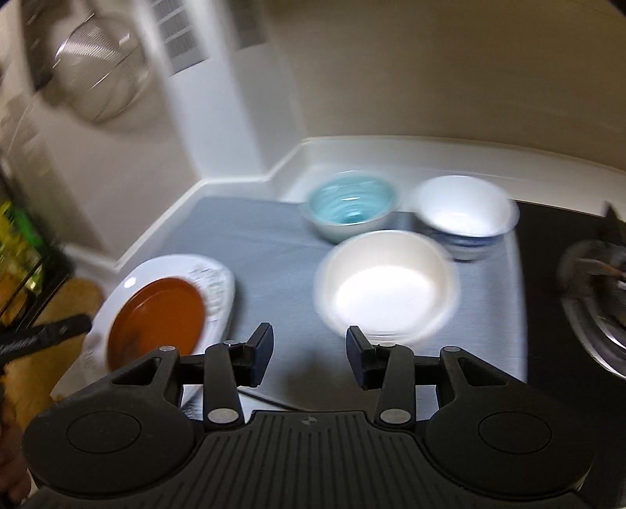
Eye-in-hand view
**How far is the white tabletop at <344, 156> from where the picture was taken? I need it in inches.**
20 in

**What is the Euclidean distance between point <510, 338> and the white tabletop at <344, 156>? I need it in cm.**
42 cm

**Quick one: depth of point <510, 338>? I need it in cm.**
20 cm

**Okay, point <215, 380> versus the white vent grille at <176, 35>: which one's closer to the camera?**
point <215, 380>

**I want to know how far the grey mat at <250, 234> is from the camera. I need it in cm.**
42 cm

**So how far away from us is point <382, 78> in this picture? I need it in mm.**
398 mm

